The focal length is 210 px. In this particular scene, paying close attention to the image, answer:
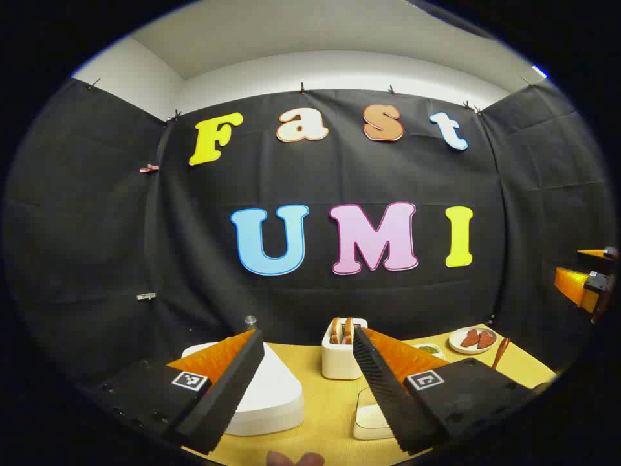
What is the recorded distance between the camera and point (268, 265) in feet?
2.71

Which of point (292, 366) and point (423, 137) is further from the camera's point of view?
point (423, 137)

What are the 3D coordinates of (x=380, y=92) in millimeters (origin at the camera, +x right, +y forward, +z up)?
(380, 814, 852)

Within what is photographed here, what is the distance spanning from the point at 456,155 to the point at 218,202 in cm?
115.5

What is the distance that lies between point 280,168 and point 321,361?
0.90 meters

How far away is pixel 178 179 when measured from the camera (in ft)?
2.86

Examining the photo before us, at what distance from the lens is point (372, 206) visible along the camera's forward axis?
802mm

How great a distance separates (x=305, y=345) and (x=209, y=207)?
0.83 metres

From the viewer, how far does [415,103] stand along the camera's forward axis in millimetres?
794

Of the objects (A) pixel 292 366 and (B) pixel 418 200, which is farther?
(B) pixel 418 200

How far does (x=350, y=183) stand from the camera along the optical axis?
0.82 meters

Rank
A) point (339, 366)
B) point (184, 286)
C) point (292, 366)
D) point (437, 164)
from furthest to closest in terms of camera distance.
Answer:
1. point (184, 286)
2. point (437, 164)
3. point (292, 366)
4. point (339, 366)

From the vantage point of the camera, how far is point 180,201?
0.86 m

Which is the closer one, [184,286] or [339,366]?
[339,366]

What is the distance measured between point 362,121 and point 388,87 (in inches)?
15.15

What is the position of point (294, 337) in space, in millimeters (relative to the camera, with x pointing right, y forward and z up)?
(-67, 800, -520)

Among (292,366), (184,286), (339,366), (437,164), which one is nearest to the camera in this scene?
(339,366)

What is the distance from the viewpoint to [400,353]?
88 mm

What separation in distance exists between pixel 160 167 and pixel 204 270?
0.70 m

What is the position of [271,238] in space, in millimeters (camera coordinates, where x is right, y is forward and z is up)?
(-160, 836, -25)

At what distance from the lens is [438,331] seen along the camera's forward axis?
0.74 metres

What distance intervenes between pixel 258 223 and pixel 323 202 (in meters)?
0.29

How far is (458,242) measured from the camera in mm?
752
